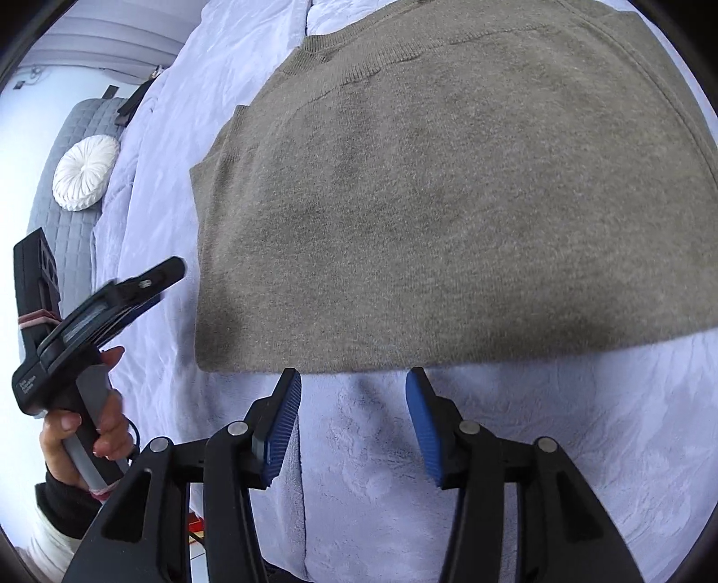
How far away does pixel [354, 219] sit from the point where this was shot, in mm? 151 mm or so.
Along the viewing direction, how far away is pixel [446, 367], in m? Roughly 0.123 m.
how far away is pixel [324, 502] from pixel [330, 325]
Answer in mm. I'd say 127 mm.
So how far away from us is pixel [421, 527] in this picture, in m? I'd estimate 0.122 m.
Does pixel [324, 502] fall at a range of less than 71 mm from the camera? no
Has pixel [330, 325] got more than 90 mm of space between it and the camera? yes
